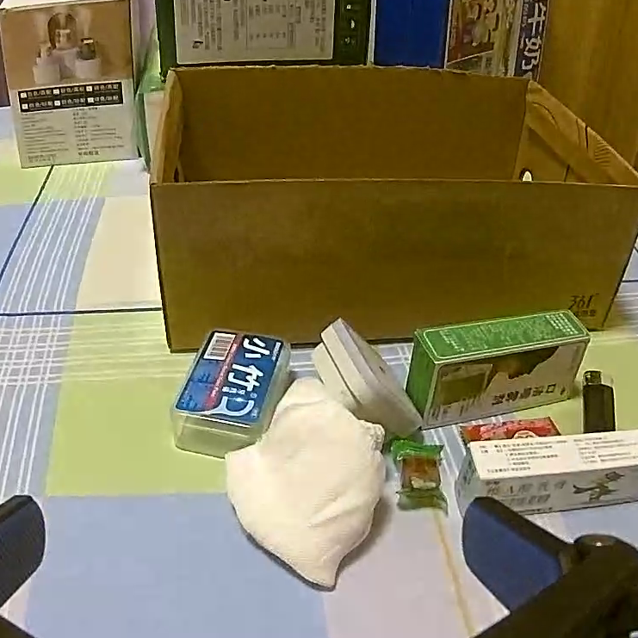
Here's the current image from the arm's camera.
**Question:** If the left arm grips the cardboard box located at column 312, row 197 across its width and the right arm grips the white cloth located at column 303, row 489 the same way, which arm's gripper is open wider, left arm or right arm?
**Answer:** left arm

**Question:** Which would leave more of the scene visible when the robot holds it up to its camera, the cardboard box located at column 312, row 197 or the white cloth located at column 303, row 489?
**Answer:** the white cloth

